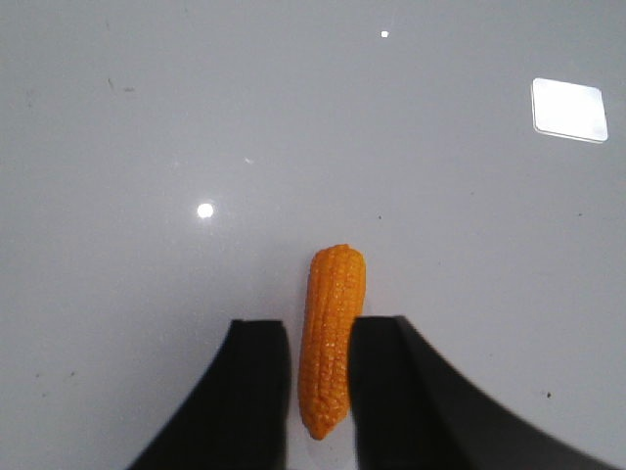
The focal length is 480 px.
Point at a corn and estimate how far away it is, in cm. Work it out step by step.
Pixel: (335, 294)
Edges: (319, 439), (341, 244)
Size in the image = √((341 − 319)² + (439 − 244)²) = 196 px
True size ≈ 13.4 cm
Depth = focal length × true size ÷ size in the image = 480 × 13.4 ÷ 196 = 32.8 cm
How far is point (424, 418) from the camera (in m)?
0.082
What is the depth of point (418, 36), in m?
0.556
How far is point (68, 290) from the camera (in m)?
0.372
